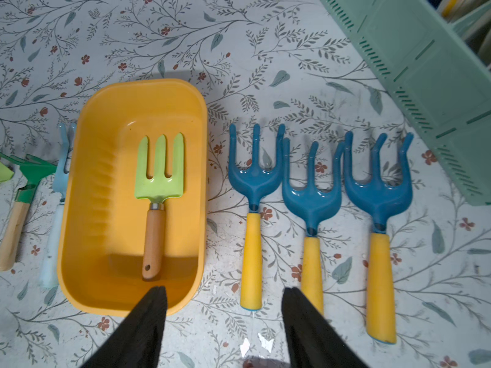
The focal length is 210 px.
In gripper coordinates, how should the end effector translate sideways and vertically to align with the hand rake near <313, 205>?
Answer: 10.7 centimeters right; 5.3 centimeters down
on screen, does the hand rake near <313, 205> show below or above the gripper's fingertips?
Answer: above
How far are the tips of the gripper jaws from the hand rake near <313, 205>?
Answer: roughly 19.8 centimeters
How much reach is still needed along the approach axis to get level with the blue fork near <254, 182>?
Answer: roughly 18.2 centimeters
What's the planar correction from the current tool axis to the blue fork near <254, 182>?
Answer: 3.4 centimeters right; 3.5 centimeters down
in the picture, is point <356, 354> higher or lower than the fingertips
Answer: lower
